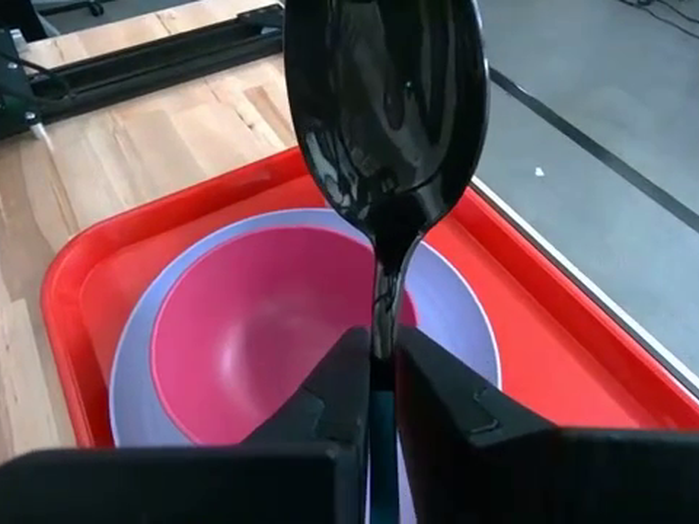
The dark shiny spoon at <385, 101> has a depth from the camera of 9.7 centimetres.
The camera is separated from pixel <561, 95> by 207.5 centimetres.
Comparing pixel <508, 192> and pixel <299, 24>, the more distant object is pixel <508, 192>.
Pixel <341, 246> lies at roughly 30.2 centimetres from the camera.
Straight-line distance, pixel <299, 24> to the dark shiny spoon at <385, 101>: 2.6 centimetres.
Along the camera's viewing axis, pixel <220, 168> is 46.6 centimetres out.
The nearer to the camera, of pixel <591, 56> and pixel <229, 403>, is pixel <229, 403>.
